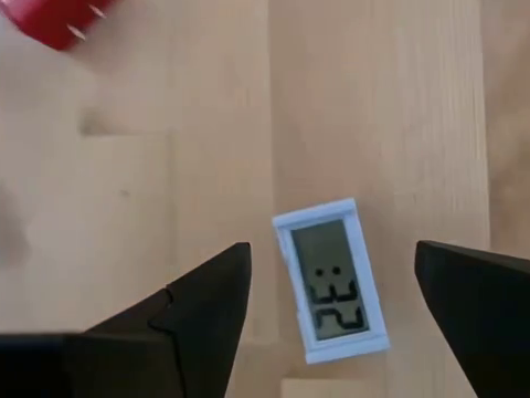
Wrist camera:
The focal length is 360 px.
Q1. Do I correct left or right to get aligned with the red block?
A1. Left.

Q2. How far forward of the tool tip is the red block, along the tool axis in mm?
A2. 84 millimeters.

